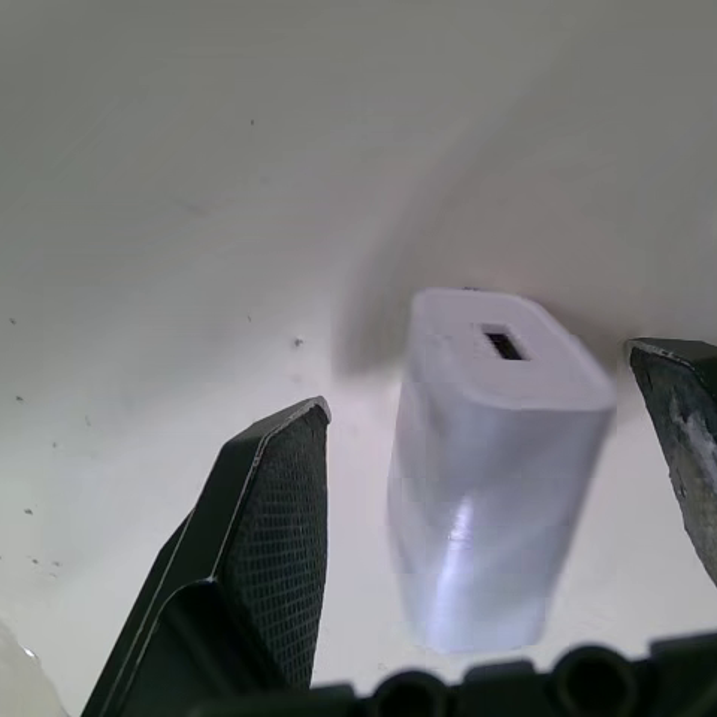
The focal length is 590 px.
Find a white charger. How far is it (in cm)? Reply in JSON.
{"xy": [492, 477], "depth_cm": 7.8}
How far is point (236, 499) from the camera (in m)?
0.071
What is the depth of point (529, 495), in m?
0.079
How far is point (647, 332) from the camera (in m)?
0.102
